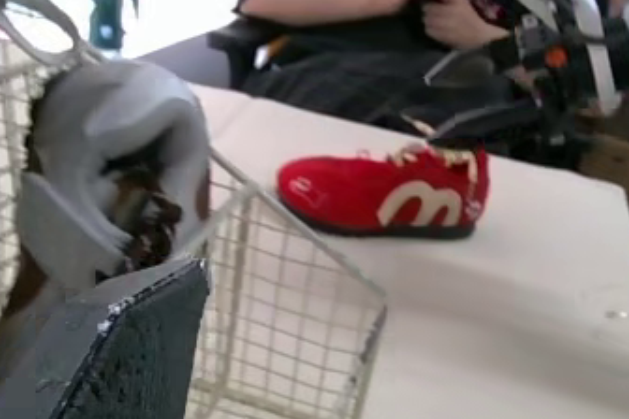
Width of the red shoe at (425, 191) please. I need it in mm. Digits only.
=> 56
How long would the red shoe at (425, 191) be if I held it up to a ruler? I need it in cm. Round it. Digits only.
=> 16
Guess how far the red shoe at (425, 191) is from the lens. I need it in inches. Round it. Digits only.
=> 22
